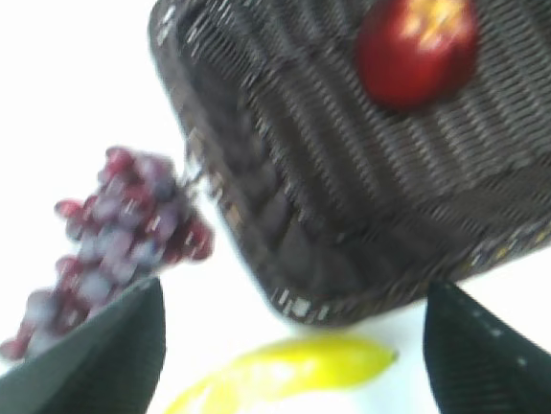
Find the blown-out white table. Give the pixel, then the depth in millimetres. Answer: (62, 88), 308 millimetres
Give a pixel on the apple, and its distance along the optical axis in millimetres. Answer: (417, 41), 278 millimetres
